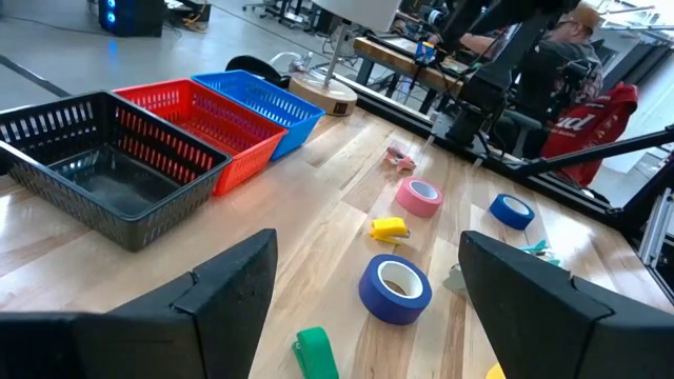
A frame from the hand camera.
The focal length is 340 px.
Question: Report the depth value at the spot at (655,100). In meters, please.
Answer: 3.426 m

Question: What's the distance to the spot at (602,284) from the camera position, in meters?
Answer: 0.481 m

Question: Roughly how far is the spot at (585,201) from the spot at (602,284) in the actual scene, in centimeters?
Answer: 29.1 cm

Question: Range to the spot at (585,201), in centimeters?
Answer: 70.9 cm

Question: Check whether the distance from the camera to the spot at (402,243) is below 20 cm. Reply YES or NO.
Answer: NO

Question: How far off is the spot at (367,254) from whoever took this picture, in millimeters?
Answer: 361 mm

